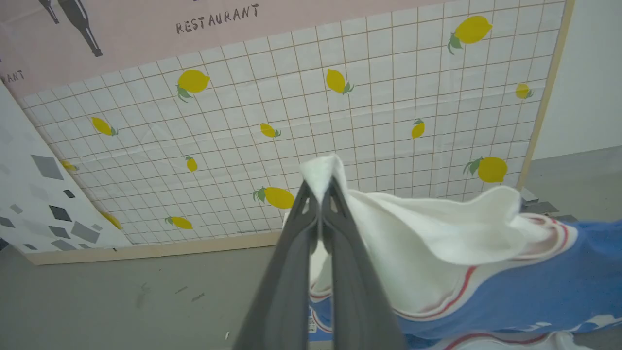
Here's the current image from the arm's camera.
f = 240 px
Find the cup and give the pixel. can't see any cup
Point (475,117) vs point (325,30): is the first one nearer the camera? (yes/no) no
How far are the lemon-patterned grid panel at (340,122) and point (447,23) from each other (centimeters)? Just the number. 28.8
